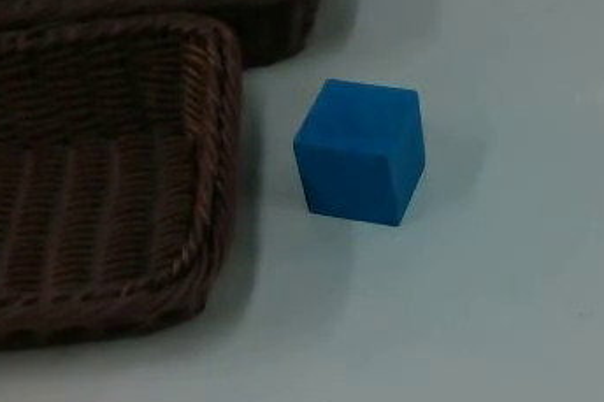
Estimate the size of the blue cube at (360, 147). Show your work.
Actual size ≈ 6.7 cm
Endpoints: (350, 218), (369, 84)
Apparent size = √((369 - 350)² + (218 - 84)²) = 135 px
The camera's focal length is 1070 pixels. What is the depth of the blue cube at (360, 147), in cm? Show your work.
Distance from the camera = focal length · actual size / apparent size = 1070 · 6.7 / 135 = 53.1 cm
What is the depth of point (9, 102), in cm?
56.5
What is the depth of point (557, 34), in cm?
62.9
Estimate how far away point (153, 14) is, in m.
0.552
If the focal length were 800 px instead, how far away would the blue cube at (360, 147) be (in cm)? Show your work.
Distance from the camera = focal length · actual size / apparent size = 800 · 6.7 / 135 = 39.7 cm
